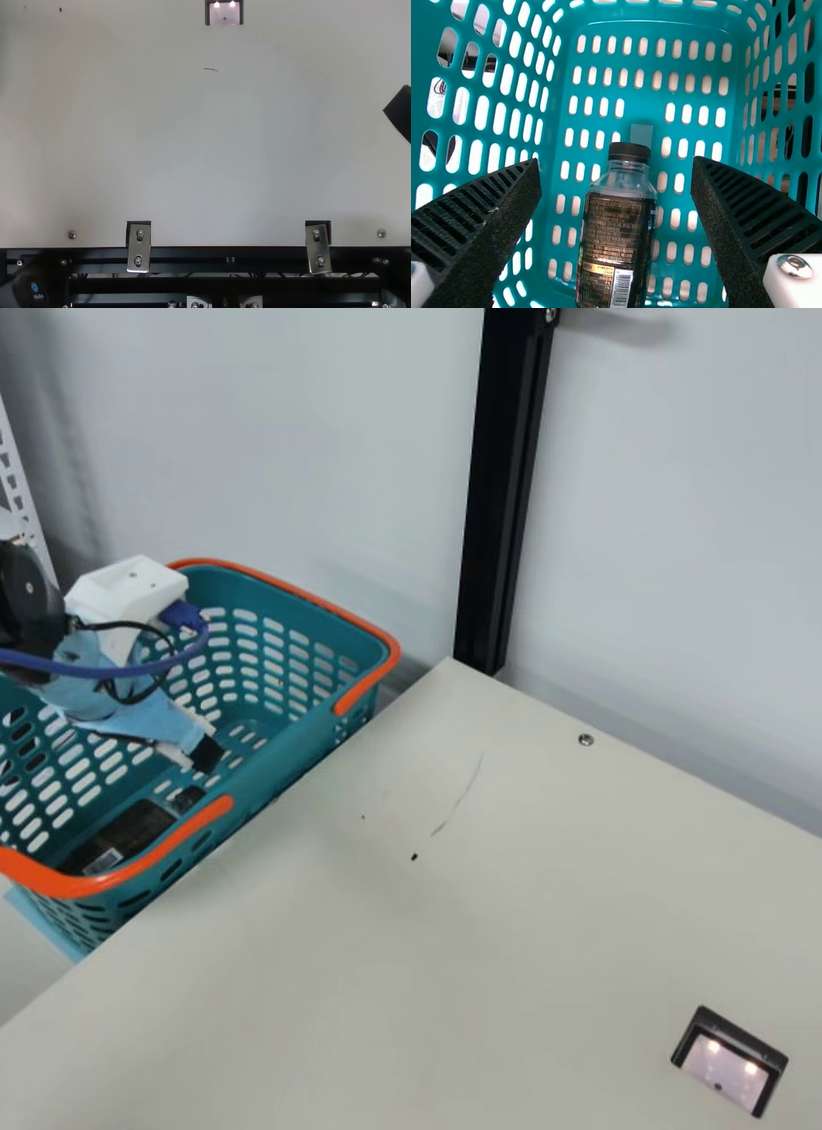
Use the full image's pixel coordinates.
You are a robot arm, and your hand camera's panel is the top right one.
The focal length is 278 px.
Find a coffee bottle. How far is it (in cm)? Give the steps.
Pixel: (615, 262)
Edges: (581, 234), (650, 243)
Span in the image = √((650 - 581)² + (243 - 234)²) = 70 px
Real span ≈ 6.1 cm
Depth = focal length × real span / span in the image = 278 × 6.1 / 70 = 24.2 cm
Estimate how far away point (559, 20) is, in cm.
30.0
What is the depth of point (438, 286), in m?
0.07
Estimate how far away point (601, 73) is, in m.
0.31
